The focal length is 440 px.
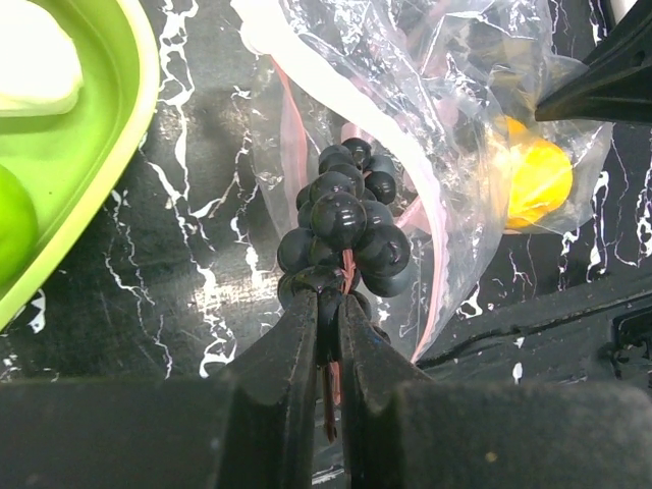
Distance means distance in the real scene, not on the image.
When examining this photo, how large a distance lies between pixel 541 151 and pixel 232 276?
0.787 ft

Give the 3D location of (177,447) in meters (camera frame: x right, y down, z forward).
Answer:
(-0.010, 0.014, 0.031)

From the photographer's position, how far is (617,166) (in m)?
0.435

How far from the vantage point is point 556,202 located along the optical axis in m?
0.329

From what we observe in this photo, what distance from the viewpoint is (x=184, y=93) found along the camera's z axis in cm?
29.1

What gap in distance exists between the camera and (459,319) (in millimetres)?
386

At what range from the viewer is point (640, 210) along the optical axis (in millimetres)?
453

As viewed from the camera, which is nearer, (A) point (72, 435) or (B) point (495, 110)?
(A) point (72, 435)

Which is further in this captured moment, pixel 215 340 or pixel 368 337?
pixel 215 340

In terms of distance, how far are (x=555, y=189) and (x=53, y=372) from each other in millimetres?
367

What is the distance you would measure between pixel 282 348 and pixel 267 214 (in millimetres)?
231

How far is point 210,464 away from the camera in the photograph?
31mm

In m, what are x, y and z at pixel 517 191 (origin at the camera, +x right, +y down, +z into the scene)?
(0.140, -0.039, 0.319)

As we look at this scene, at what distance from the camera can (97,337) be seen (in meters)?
0.287

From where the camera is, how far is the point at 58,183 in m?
0.267

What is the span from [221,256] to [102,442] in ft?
0.934

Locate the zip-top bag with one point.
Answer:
(440, 92)

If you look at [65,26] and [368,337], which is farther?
[65,26]
